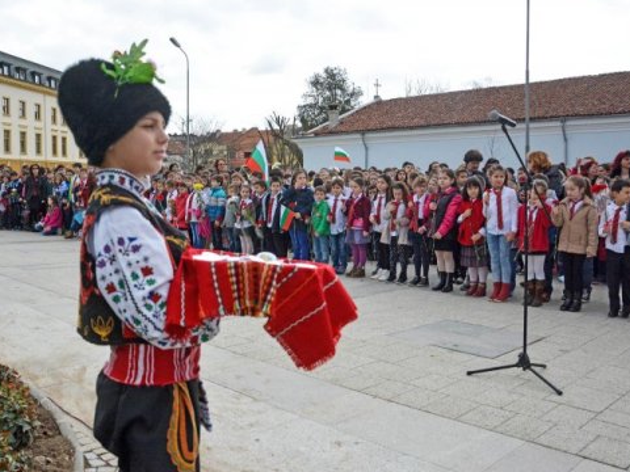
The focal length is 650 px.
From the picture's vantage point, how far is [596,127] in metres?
34.5

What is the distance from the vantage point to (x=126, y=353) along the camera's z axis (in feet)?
7.68

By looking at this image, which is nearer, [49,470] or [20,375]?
[49,470]

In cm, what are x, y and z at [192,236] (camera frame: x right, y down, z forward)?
(-307, 2, 1607)

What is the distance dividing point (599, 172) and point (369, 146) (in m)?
32.2

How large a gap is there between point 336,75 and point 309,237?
4929 centimetres

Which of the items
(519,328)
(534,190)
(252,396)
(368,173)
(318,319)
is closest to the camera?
(318,319)

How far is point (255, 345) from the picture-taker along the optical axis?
281 inches

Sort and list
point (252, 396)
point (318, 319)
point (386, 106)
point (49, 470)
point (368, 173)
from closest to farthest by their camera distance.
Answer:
point (318, 319) → point (49, 470) → point (252, 396) → point (368, 173) → point (386, 106)

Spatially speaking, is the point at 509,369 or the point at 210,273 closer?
the point at 210,273

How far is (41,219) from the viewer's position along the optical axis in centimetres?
2130

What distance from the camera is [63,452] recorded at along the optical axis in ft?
13.6

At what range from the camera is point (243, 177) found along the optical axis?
1561 centimetres

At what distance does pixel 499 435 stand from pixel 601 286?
774cm

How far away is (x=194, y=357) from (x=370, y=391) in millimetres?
3456

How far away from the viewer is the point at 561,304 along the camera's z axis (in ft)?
31.7

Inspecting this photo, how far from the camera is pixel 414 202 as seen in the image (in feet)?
37.7

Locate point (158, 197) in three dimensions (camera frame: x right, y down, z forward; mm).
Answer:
(-4312, -1064, 17636)

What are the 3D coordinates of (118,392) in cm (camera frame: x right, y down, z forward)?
(-72, 58, 237)

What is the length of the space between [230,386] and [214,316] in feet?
12.7

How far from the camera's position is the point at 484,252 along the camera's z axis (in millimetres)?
10408

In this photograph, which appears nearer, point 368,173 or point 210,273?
point 210,273

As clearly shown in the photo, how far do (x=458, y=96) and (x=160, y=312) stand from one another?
42900mm
